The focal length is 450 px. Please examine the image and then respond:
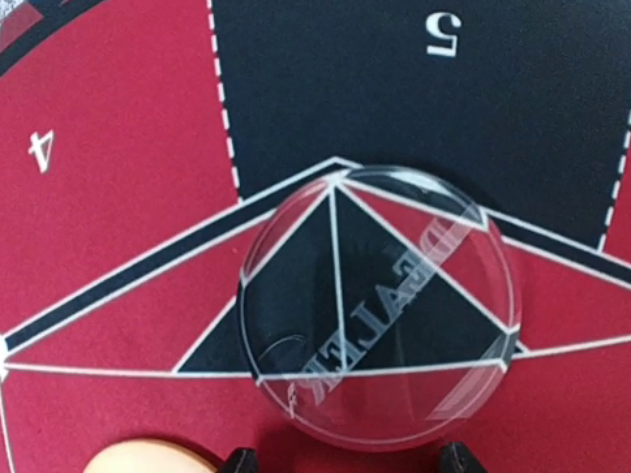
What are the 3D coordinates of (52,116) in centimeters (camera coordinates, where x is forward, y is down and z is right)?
(11.3, -3.5, -7.7)

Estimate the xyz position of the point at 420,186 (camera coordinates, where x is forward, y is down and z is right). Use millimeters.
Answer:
(98, -11, 23)

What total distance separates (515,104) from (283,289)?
7.2 centimetres

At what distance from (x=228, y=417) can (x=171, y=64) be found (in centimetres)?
9.1

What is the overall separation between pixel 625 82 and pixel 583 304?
64 millimetres

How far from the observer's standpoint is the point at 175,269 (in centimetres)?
10.4

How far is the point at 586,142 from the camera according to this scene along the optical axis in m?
0.099

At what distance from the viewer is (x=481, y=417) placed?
0.093 metres

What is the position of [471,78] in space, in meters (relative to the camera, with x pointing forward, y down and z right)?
(0.103, -0.040, 0.039)

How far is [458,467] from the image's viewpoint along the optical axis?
3.08 inches

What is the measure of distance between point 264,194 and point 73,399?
0.074m

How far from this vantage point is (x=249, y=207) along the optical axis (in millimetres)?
104

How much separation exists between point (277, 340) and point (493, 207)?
0.190ft

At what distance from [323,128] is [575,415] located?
0.306 ft

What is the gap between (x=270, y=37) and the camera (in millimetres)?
109

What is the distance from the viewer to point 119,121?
0.361 ft

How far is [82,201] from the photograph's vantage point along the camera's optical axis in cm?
10.8

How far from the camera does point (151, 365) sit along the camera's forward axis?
102 millimetres
